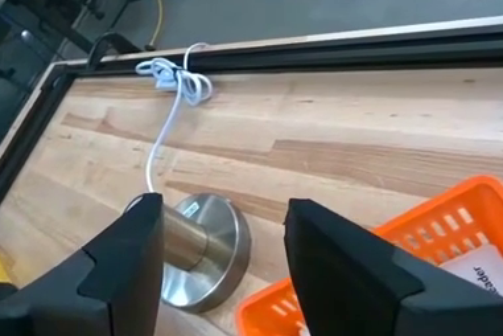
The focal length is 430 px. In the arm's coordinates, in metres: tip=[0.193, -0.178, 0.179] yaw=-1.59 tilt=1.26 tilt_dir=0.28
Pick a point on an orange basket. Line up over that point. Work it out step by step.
Orange basket: pixel (475, 216)
Going straight down, the gripper lands: below the image
Error right in the image ≈ 0.040 m
Error up in the image ≈ 0.057 m
Image right, in the arm's axes = (cos(yaw), sin(yaw)) = (cos(-1.59), sin(-1.59)) = (-0.019, -1.000)
Image up, in the arm's axes = (-sin(yaw), cos(yaw)) = (1.000, -0.019)
Move = error right × image right + error up × image up = 0.040 × (-0.019, -1.000) + 0.057 × (1.000, -0.019) = (0.056, -0.041) m
Target = tip + move = (0.193, -0.178) + (0.056, -0.041) = (0.249, -0.219) m
Length of the move = √(0.056² + (-0.041)²) = 0.069 m
Lined up already (within 0.02 m)? 0.069 ≥ 0.02, so no
